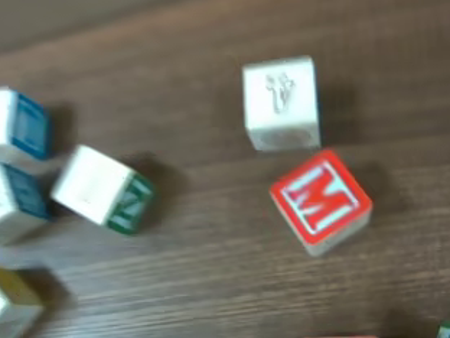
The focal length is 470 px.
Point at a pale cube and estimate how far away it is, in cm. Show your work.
Location: (281, 96)
Opposite edges: (278, 61), (284, 149)
Span in pixels = sqrt((284 - 278)**2 + (149 - 61)**2) = 88 px
True span ~ 4.0 cm
Depth = focal length * true span / span in pixels = 470 * 4.0 / 88 = 21.4 cm
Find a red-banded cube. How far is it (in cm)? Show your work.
Location: (323, 202)
Opposite edges: (289, 226), (353, 181)
Span in pixels = sqrt((353 - 289)**2 + (226 - 181)**2) = 78 px
True span ~ 3.1 cm
Depth = focal length * true span / span in pixels = 470 * 3.1 / 78 = 18.7 cm
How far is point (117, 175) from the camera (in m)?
0.216
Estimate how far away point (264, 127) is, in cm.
20.5
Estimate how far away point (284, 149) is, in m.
0.228
